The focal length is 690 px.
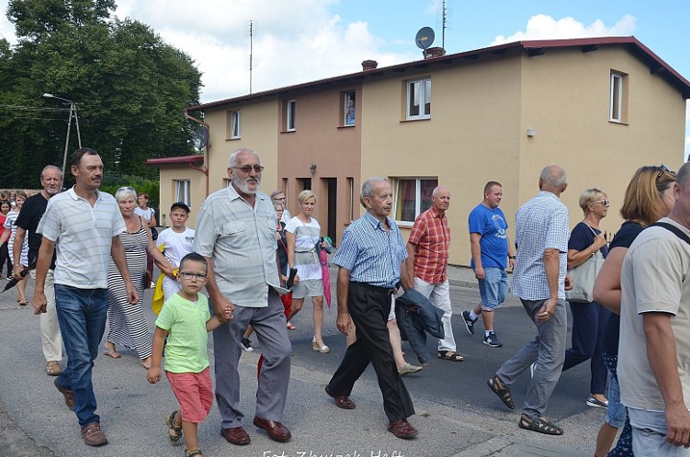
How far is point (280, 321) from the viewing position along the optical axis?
4.89 m

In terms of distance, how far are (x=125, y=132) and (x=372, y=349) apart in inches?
1725

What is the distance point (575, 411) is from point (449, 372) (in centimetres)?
151

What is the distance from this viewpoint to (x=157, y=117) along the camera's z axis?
154 feet

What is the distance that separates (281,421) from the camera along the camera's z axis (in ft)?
16.3

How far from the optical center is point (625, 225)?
4.09 metres

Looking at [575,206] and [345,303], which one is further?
[575,206]

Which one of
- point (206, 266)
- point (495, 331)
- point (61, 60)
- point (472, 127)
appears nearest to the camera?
point (206, 266)

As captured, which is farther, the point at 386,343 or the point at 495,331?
the point at 495,331

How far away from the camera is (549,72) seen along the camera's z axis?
1771cm

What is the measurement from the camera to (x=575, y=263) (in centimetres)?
587

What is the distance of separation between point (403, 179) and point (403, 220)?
1293 mm

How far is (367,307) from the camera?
5025mm

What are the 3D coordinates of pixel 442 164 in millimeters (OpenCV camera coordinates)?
(2704, -1793, 19323)

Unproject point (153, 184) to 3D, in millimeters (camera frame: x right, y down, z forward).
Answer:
(-10761, -2486, 38875)

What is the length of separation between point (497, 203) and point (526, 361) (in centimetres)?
330

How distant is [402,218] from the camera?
20829 mm

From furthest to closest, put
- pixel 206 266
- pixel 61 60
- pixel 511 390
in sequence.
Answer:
pixel 61 60 > pixel 511 390 > pixel 206 266

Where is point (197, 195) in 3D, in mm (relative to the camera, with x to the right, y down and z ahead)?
(-6834, -1517, 32128)

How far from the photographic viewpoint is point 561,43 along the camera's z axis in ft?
56.7

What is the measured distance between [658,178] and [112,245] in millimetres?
3820

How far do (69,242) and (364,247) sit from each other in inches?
82.7

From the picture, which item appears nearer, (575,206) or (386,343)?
(386,343)
